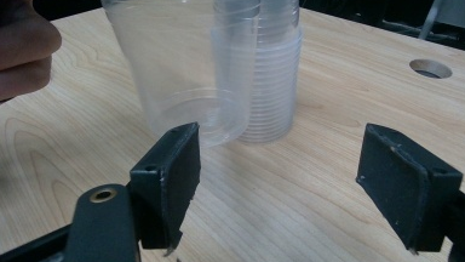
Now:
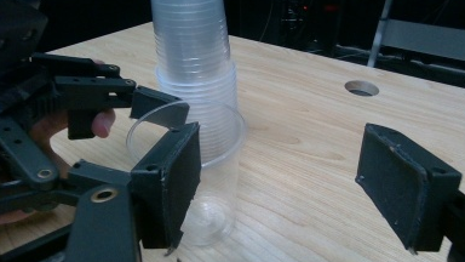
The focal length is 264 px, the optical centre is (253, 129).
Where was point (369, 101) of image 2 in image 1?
[441, 84]
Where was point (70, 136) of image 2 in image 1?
moved
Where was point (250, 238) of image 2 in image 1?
[306, 230]
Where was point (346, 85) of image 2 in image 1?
[411, 64]
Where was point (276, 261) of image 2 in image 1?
[338, 261]
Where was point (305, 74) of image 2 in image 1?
[363, 48]
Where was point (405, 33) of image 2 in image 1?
out of view
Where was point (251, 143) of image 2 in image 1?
[304, 122]
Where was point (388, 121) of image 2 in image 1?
[464, 110]
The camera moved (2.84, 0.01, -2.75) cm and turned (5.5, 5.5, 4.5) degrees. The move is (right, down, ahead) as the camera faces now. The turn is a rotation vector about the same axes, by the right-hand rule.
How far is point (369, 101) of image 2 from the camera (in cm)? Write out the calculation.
In image 1: (441, 84)
Lens distortion: small
Without the rotation = (441, 84) rotated by (-5.5, -5.5, -4.5) degrees = (400, 99)
Shift in x = 400 − 369 = 31 px
Pixels from centre = 400 − 253 = 147 px
Depth = (focal length × move right − pixels from centre × move ahead) ÷ shift = (264 × 2.84 − 147 × (-2.75)) ÷ 31 = (749.76 − (-404.25)) ÷ 31 = 1154.01 ÷ 31 = 37.2 cm
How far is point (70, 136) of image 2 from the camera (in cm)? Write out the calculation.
In image 1: it moved, so can't triangulate
Depth by eye ≈ 19.3 cm
